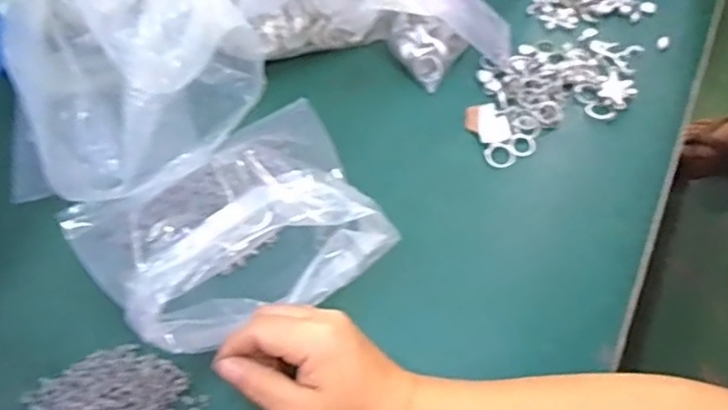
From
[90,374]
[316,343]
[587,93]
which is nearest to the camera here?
[316,343]

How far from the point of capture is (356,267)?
446 millimetres

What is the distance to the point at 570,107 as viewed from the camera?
0.548 meters

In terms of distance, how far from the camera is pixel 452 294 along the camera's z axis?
470mm

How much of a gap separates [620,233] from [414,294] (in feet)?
0.515

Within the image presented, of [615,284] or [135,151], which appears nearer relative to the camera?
[615,284]

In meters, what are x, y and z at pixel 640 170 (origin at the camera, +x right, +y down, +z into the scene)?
(0.217, -0.027, 0.512)

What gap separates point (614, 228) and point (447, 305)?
13.7cm

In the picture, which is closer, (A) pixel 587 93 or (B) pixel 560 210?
(B) pixel 560 210

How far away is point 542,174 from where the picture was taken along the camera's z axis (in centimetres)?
51.5

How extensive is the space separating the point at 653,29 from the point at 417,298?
1.135 feet

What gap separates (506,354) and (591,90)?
0.249m

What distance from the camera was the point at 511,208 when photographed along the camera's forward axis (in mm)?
501

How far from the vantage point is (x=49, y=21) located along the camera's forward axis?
53.9cm

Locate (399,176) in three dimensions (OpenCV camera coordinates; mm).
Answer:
(29, -23, 526)

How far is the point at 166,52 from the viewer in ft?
1.682

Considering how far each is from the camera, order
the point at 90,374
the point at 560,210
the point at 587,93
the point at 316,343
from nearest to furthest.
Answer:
the point at 316,343
the point at 90,374
the point at 560,210
the point at 587,93

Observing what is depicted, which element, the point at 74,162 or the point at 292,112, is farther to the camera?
the point at 292,112

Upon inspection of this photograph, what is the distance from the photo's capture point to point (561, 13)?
61.6 centimetres

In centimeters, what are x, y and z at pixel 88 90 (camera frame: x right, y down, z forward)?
(-23.0, -9.5, 54.4)

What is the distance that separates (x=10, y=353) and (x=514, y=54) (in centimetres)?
47.3

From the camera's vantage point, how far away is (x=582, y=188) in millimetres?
504

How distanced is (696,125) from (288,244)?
1158 mm
